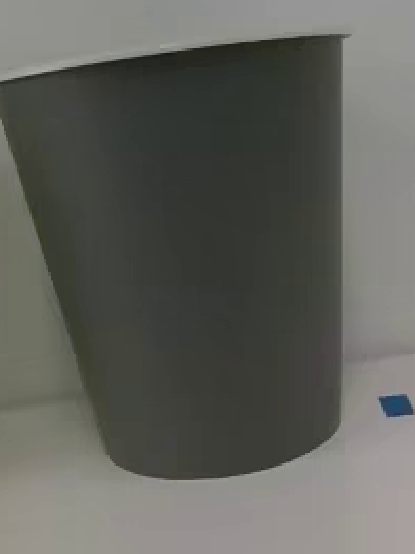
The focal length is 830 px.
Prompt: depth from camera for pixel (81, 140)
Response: 42.0 centimeters.

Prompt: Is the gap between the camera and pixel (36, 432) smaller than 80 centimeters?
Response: Yes.

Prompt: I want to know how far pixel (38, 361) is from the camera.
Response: 64.1 centimeters.

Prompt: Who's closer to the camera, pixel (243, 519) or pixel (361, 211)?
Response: Pixel (243, 519).

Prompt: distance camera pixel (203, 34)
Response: 59.4 centimeters.

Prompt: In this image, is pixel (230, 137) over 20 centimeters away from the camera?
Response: Yes.

